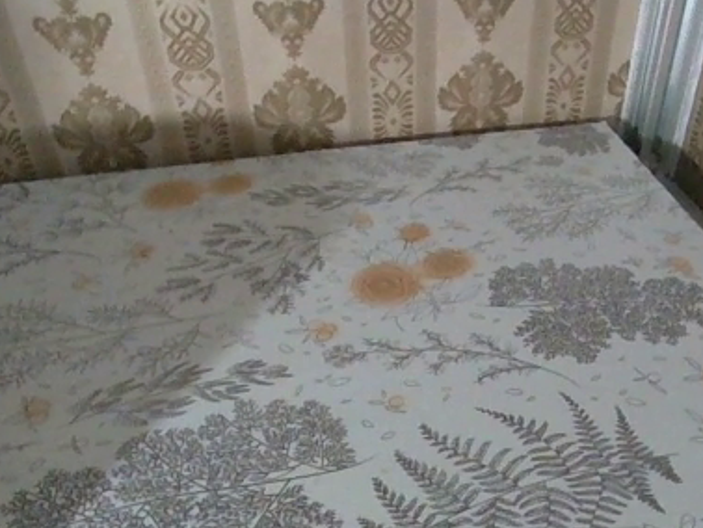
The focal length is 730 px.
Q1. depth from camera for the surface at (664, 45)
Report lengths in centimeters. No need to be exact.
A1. 55

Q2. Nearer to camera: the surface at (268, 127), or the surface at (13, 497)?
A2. surface at (13, 497)

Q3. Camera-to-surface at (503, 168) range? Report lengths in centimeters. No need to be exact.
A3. 53

